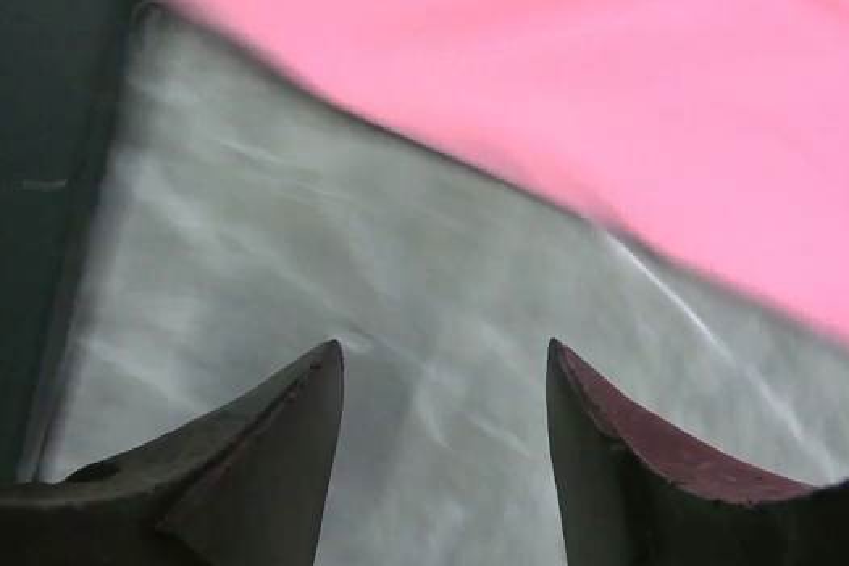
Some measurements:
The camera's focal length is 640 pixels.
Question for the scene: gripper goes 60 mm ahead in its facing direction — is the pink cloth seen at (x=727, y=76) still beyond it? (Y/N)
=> Y.
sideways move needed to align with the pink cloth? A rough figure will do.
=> Right by 89 mm.
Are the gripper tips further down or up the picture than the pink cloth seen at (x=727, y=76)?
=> Down.
